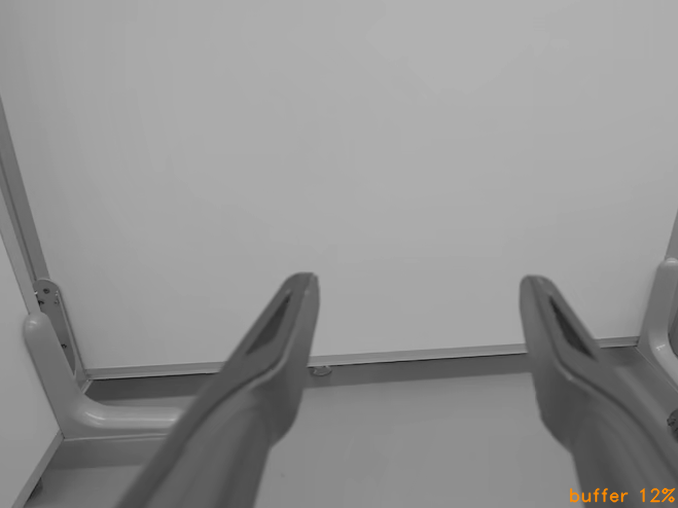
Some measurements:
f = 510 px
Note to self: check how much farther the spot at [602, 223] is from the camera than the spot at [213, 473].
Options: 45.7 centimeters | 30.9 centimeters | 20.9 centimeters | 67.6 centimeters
67.6 centimeters
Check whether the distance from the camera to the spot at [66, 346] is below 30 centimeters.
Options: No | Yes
No
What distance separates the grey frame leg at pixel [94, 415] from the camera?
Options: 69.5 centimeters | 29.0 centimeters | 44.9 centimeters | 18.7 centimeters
69.5 centimeters
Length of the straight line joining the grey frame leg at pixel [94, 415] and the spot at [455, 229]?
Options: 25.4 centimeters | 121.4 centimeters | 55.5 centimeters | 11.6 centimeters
55.5 centimeters
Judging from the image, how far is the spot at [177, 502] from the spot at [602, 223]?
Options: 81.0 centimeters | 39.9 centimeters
81.0 centimeters
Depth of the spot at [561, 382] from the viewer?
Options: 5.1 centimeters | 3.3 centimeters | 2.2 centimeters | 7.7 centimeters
7.7 centimeters
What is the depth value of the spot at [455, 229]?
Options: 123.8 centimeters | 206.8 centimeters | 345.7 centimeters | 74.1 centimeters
74.1 centimeters
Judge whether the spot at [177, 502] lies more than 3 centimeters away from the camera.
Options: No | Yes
Yes
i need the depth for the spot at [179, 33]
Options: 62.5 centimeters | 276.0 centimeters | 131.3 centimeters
62.5 centimeters
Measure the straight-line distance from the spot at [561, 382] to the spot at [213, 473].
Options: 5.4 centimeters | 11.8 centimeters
5.4 centimeters
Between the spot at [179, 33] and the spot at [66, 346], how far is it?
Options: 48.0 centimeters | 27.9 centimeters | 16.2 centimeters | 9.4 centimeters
48.0 centimeters
